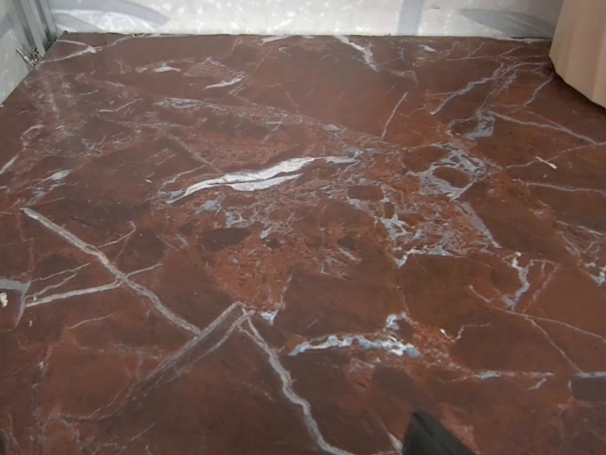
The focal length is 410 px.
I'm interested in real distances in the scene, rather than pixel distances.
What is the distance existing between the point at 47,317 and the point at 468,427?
7.47 inches

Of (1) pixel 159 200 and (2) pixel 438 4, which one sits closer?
(1) pixel 159 200

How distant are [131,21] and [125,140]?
20.6 cm

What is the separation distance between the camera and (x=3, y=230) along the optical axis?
8.38 inches

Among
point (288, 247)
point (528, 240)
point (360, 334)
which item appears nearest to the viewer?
point (360, 334)

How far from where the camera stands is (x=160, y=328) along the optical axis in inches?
7.51

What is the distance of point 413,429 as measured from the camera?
0.340ft

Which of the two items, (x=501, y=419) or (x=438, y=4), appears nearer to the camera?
(x=501, y=419)

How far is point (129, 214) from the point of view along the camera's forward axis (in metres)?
0.231

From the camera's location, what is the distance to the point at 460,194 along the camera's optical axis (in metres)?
0.269

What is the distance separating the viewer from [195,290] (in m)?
0.205

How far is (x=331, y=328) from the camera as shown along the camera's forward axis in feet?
0.667

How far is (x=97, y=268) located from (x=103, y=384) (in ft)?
0.199

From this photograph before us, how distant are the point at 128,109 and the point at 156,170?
0.077 meters

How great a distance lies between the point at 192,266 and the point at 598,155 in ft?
0.842

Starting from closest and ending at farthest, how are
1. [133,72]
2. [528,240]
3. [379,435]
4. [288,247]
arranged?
[379,435] → [288,247] → [528,240] → [133,72]

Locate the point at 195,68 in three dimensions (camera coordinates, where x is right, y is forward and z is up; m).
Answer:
(-0.094, 0.340, 0.129)

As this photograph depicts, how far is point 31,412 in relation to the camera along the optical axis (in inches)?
6.21

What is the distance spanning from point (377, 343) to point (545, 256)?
0.338ft

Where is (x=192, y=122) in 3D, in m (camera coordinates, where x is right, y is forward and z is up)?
(-0.083, 0.293, 0.073)

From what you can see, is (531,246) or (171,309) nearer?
(171,309)

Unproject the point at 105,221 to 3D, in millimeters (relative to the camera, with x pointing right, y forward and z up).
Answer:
(-118, 226, 3)

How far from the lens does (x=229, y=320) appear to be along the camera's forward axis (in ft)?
0.649
